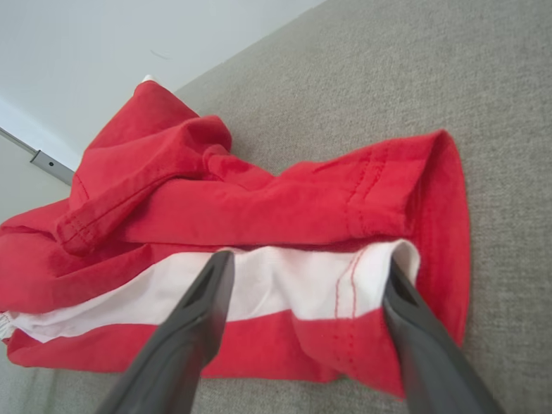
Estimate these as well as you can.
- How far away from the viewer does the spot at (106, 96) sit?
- 78.7 cm
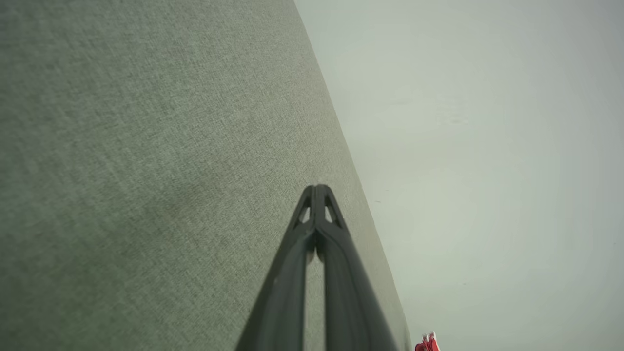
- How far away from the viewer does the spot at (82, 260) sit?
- 8.4 cm
